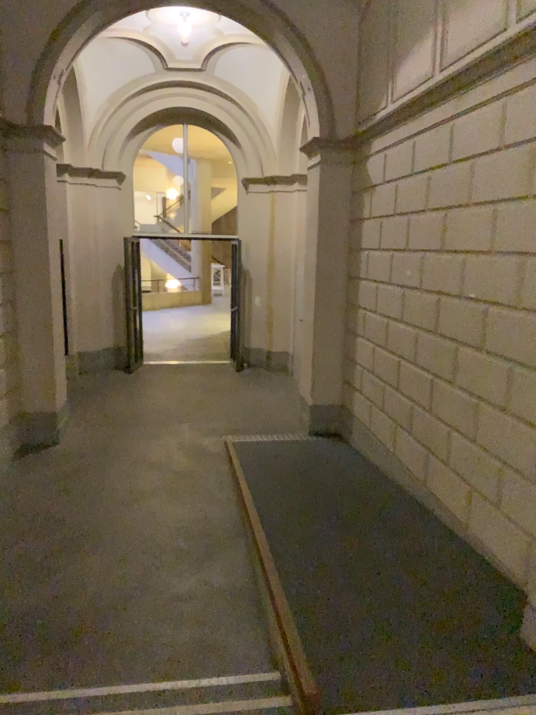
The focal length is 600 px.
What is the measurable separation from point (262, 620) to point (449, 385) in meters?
1.87

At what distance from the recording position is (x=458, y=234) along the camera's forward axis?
378 cm

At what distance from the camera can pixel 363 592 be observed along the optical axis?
3000 millimetres

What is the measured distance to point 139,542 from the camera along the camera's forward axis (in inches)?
162

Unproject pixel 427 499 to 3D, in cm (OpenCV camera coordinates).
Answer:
(115, 108, 428)

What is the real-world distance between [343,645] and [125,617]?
1.35 metres

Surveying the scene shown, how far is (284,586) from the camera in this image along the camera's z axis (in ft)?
9.92

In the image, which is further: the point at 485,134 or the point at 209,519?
the point at 209,519

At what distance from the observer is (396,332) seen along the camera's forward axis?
15.9 ft

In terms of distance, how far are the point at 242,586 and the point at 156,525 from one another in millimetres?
1003

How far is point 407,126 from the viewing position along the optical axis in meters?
4.59

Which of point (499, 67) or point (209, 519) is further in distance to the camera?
point (209, 519)

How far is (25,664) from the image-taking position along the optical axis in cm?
289

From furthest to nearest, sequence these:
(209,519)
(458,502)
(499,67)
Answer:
(209,519), (458,502), (499,67)

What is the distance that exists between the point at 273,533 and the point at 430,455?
1281 millimetres

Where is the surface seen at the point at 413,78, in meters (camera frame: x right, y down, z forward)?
(1.12, -2.07, 4.54)

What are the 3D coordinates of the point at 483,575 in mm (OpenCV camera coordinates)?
(1164, 1215, 3207)

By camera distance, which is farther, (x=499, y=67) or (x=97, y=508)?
(x=97, y=508)

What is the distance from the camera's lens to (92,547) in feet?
13.1

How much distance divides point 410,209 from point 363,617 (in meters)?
3.01

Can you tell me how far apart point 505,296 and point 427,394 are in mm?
1199

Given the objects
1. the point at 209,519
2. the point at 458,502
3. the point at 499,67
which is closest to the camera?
the point at 499,67

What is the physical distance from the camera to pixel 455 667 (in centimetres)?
239
